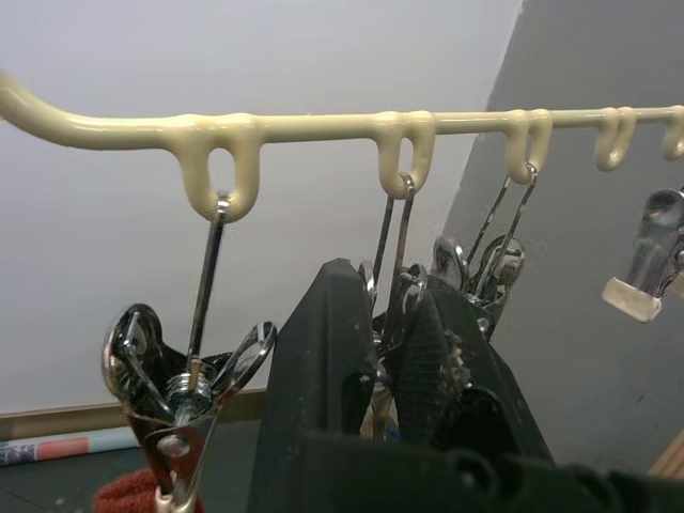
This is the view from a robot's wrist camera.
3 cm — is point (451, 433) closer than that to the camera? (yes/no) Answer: No.
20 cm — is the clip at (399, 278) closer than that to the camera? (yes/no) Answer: Yes.
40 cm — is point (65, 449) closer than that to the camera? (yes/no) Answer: No.
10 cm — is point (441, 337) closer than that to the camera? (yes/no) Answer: Yes.
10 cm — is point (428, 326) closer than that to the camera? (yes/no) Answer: Yes.
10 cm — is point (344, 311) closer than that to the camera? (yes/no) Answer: Yes.
